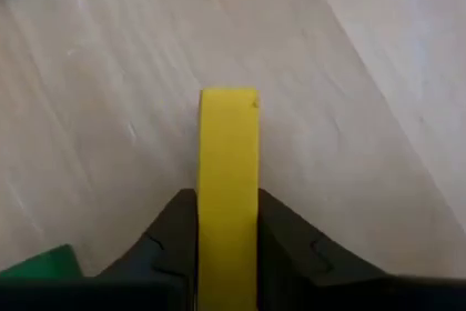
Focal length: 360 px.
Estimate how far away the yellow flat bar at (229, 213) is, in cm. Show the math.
True size ~ 1.4 cm
Opposite edges: (197, 213), (257, 213)
Apparent size = 257 - 197 = 60 px
Distance from the camera = focal length * true size / apparent size = 360 * 1.4 / 60 = 8.4 cm
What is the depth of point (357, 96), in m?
0.107
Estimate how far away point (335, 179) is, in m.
0.106
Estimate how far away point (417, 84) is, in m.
0.105
